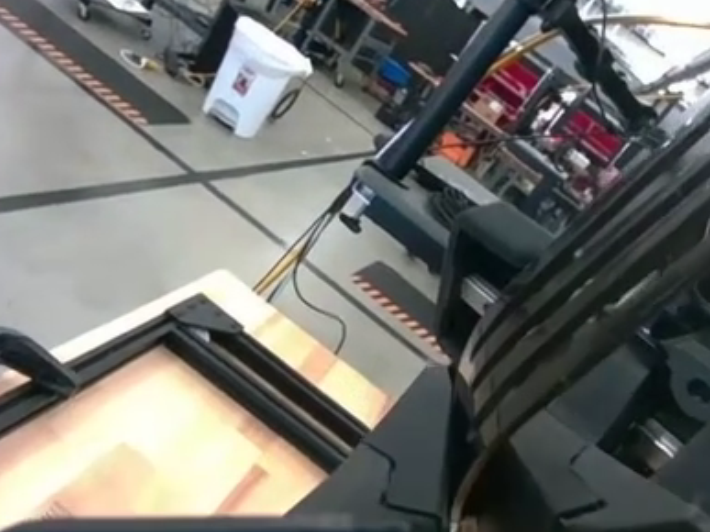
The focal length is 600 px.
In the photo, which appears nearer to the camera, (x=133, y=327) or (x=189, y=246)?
(x=133, y=327)

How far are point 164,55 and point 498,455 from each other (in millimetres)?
4537

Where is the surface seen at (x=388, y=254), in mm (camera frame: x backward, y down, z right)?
(-3628, -70, 207)

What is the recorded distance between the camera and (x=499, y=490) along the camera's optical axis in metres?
0.08

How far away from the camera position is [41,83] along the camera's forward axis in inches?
113.74

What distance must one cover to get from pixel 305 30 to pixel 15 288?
3974mm

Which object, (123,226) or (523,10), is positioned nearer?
(523,10)

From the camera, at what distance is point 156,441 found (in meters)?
0.47

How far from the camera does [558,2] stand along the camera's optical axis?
0.87 meters

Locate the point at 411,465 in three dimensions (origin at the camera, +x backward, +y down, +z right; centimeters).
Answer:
(-6.8, 2.3, 0.7)

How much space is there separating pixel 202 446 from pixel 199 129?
3.26 meters

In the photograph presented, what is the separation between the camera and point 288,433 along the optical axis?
558 millimetres

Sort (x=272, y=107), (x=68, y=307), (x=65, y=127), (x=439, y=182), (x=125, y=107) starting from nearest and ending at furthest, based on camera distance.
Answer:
1. (x=439, y=182)
2. (x=68, y=307)
3. (x=65, y=127)
4. (x=125, y=107)
5. (x=272, y=107)

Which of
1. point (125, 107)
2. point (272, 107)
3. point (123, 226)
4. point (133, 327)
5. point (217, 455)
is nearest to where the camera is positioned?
point (217, 455)

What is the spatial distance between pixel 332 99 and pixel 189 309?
5.05 meters

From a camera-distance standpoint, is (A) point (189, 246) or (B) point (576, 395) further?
(A) point (189, 246)

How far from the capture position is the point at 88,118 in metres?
2.89

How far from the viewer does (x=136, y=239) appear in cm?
229.5

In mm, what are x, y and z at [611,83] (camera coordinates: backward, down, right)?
(-992, -312, 439)

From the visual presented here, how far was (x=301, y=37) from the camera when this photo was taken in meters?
5.14

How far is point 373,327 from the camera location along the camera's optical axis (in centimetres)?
276.4

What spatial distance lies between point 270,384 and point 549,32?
2.276ft

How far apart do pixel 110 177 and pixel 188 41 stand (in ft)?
7.68
